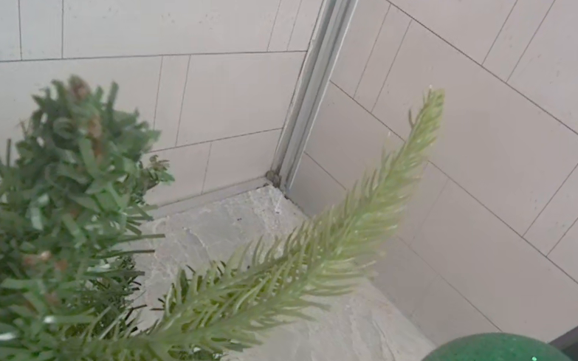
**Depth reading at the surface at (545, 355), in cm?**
11.9 centimeters

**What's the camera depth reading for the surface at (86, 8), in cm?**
50.8 centimeters

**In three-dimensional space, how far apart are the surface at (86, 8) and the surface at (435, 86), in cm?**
40.0 centimeters

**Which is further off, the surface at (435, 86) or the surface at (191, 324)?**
the surface at (435, 86)

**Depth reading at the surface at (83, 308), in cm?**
11.5 centimeters

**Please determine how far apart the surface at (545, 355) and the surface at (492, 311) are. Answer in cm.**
57.7 centimeters

